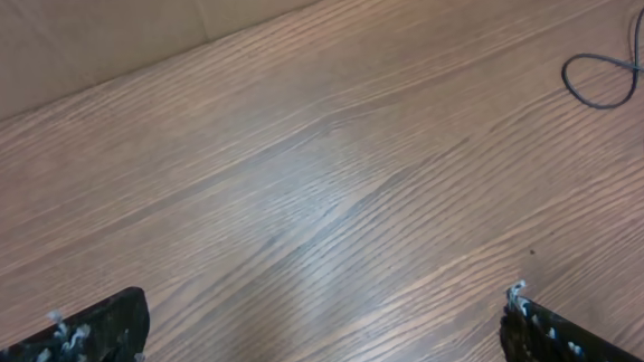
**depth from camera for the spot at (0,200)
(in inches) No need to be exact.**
It's roughly 16 inches from the lens.

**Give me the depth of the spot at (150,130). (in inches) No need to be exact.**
17 inches, roughly.

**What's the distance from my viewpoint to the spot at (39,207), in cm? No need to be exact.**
39 centimetres.

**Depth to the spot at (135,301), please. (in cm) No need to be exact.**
Depth: 9 centimetres.

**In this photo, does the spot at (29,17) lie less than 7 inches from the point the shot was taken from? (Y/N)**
N

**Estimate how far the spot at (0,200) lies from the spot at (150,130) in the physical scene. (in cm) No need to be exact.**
17 centimetres

